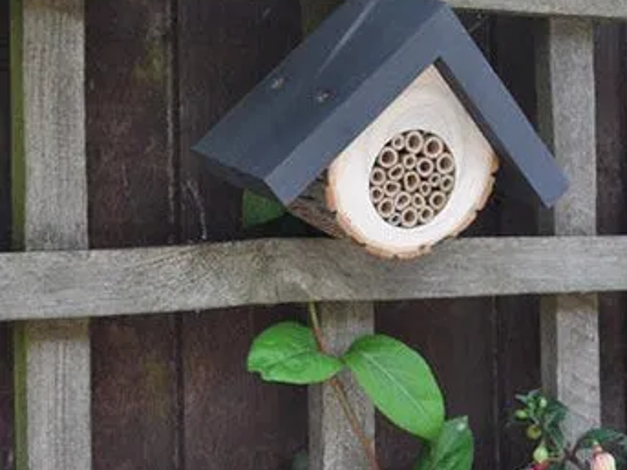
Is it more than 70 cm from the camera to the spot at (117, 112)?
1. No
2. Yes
2
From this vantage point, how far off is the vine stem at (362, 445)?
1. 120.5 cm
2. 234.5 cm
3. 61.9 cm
1
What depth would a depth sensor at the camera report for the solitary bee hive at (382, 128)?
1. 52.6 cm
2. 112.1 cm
2
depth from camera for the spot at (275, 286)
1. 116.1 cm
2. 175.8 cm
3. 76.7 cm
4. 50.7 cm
1
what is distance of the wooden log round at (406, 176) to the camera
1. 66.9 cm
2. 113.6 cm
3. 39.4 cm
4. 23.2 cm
2
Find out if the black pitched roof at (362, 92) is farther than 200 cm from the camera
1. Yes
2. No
2
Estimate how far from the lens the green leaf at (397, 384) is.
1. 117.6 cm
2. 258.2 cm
1
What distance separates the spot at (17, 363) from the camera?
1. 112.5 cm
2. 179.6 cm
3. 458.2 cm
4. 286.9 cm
1
